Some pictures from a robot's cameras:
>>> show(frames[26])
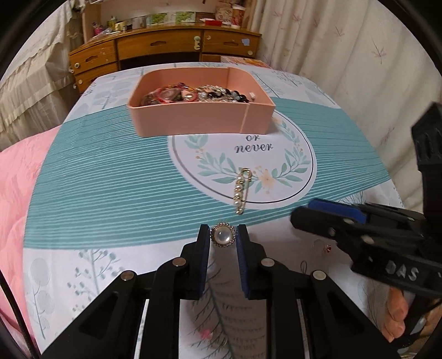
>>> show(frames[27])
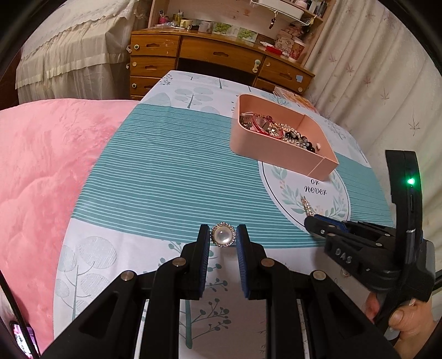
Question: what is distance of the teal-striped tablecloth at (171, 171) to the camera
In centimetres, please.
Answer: 20.0 cm

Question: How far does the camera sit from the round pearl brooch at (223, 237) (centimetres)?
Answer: 12.7 cm

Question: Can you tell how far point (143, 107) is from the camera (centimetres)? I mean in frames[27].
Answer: 25.9 cm

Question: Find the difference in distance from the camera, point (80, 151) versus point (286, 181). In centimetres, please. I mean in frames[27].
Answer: 7.5 cm

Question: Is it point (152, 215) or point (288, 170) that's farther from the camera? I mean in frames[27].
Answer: Point (288, 170)

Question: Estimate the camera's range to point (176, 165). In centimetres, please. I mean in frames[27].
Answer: 20.6 cm

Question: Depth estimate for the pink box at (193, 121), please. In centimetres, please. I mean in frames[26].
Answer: 18.9 cm

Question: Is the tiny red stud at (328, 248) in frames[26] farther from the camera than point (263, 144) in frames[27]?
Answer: No

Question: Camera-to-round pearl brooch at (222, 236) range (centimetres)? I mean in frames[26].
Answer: 12.7 cm

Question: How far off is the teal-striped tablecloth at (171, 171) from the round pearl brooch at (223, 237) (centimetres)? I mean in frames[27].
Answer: 11.1 cm

